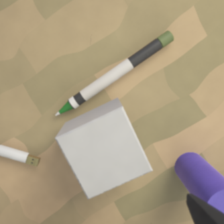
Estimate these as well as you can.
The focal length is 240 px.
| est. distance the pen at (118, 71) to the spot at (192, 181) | 11.3 centimeters |
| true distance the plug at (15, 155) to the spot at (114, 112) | 11.5 centimeters |
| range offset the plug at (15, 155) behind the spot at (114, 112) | 5.1 centimeters |
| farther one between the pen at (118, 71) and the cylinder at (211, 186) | the pen |
